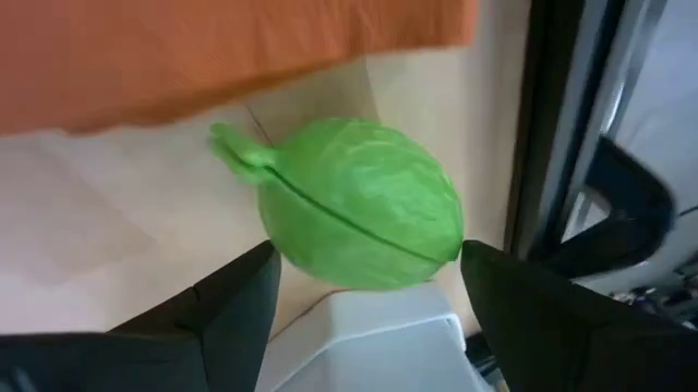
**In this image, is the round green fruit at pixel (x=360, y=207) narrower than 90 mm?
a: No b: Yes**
b

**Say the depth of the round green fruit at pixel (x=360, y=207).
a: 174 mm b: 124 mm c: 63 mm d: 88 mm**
d

